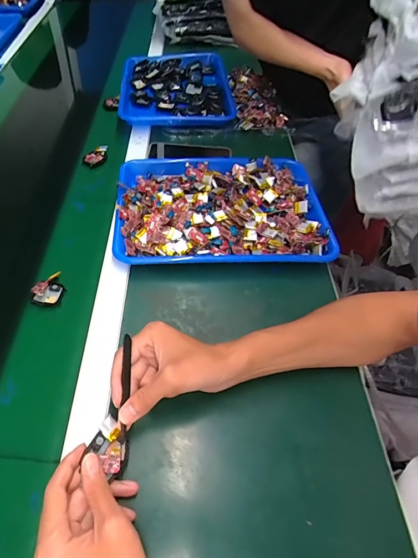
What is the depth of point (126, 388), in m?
0.347
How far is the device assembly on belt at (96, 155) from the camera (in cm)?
69.1
